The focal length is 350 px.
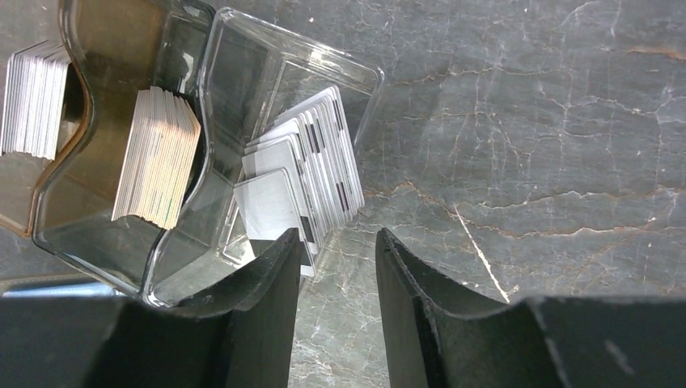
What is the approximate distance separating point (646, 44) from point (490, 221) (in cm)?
11.5

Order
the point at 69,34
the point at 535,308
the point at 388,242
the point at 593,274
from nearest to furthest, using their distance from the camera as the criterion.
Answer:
the point at 535,308, the point at 388,242, the point at 69,34, the point at 593,274

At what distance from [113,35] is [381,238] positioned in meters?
0.19

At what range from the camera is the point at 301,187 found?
15.6 cm

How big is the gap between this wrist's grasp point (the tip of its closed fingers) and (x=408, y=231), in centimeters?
8.2

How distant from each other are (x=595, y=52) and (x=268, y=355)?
20.8 centimetres

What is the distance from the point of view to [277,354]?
0.299 ft

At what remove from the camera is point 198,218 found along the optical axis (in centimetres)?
21.5

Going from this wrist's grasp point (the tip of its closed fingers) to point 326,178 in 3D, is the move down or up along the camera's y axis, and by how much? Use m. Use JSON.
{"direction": "up", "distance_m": 0.024}

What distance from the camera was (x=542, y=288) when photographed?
206 millimetres

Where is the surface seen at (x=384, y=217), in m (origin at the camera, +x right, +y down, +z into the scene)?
(0.027, 0.014, 0.220)

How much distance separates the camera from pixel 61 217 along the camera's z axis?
0.21m

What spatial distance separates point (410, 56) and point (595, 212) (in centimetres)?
13.5

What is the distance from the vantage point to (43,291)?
0.24m

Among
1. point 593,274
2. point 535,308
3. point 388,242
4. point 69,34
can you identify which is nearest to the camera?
point 535,308

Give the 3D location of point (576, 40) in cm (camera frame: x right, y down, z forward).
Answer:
(12.1, -8.0, 17.9)

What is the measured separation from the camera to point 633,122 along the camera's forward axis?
180 mm

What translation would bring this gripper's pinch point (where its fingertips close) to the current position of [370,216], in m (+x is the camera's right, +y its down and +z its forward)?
(0.020, -0.003, 0.072)

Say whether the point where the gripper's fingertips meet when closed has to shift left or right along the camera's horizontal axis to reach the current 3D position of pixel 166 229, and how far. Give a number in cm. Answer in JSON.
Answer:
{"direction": "left", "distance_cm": 8.9}

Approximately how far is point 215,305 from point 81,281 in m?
0.27

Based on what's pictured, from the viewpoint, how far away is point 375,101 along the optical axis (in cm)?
20.8

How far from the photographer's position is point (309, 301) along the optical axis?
0.24 metres

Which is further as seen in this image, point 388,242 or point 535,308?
point 388,242

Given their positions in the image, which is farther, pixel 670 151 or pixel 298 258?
pixel 670 151

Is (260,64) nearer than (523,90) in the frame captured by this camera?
No

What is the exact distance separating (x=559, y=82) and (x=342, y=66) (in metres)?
0.12

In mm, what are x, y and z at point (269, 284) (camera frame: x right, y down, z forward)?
(-18, 22, 86)
